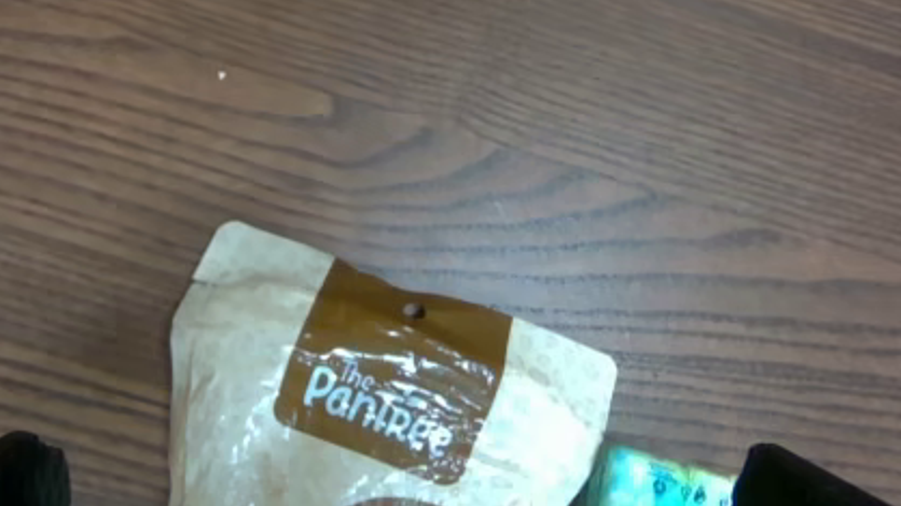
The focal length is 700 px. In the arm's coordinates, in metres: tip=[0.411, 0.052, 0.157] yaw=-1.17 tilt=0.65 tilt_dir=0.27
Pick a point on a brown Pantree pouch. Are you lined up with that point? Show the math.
Brown Pantree pouch: pixel (389, 416)
Where the gripper would land, going straight down: (348, 406)
Error right in the picture ~ 0.014 m
Error up in the picture ~ -0.004 m
Picture right, in the arm's axes = (cos(yaw), sin(yaw)) = (cos(-1.17), sin(-1.17)) = (0.390, -0.921)
Picture up, in the arm's axes = (-sin(yaw), cos(yaw)) = (0.921, 0.390)
Move = error right * picture right + error up * picture up = 0.014 * (0.390, -0.921) + (-0.004) * (0.921, 0.390) = (0.002, -0.014) m
New position = tip + move = (0.411, 0.052) + (0.002, -0.014) = (0.413, 0.038) m
Length of the move = sqrt(0.002**2 + (-0.014)**2) = 0.014 m
Lined up (within 0.02 m)? 0.014 < 0.02, so yes
